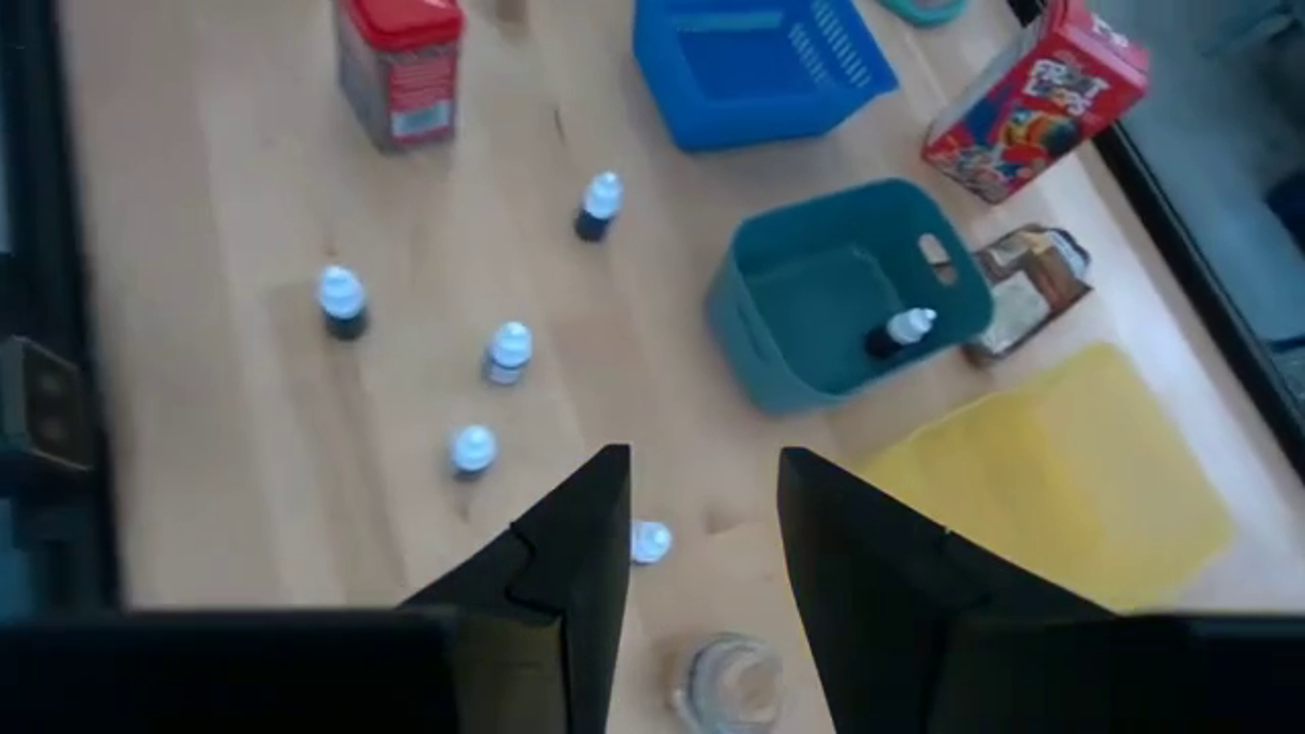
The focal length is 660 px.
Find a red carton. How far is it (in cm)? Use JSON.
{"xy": [1030, 100], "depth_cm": 42.8}
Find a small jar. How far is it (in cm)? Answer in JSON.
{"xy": [733, 684], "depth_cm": 25.2}
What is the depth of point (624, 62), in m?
0.435
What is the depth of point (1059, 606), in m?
0.058
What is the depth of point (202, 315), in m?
0.297
